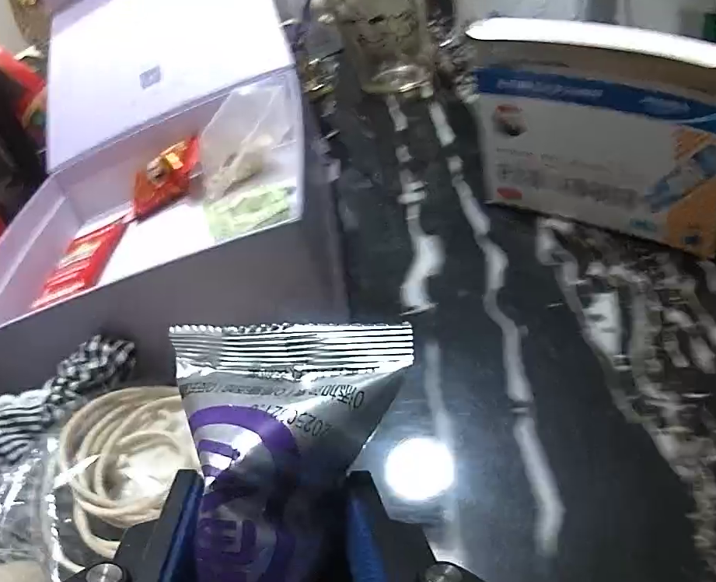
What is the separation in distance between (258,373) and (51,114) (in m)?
0.390

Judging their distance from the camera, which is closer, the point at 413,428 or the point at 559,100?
the point at 413,428

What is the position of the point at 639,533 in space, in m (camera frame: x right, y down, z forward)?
(0.085, 0.064, 0.108)

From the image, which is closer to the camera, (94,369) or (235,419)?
(235,419)

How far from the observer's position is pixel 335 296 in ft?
0.621

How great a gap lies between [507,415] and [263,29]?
0.325m

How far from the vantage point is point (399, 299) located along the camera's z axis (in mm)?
202

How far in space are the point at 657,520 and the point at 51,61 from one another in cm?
54.1

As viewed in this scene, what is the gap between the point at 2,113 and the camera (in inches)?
13.65

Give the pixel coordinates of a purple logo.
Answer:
(284, 475)

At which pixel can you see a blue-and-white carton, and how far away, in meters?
(603, 130), 0.175 meters

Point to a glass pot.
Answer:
[370, 5]

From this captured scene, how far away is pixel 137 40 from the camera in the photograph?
13.62 inches

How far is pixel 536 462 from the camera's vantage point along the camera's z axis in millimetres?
134

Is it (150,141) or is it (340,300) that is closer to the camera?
(340,300)

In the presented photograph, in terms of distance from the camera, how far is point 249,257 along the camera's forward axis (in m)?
0.163

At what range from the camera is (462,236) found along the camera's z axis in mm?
225

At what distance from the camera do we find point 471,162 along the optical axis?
0.275 m

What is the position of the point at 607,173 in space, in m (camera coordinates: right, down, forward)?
(0.110, -0.053, 0.186)

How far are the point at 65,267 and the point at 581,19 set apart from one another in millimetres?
545
